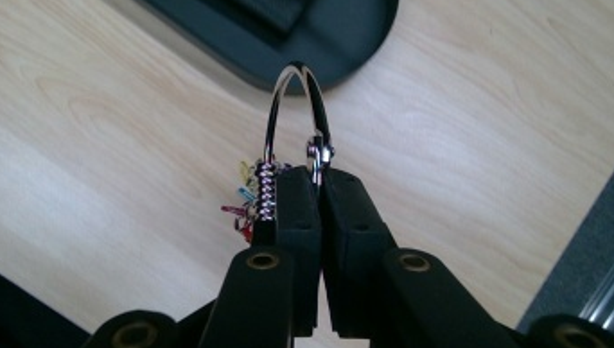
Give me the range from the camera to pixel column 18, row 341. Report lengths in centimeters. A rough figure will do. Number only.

32

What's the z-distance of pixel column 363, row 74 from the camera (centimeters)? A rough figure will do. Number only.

33

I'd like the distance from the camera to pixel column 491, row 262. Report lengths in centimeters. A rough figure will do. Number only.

33

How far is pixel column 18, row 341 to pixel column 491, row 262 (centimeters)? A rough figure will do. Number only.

42

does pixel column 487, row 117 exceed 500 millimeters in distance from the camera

No.

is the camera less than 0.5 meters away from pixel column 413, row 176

Yes.

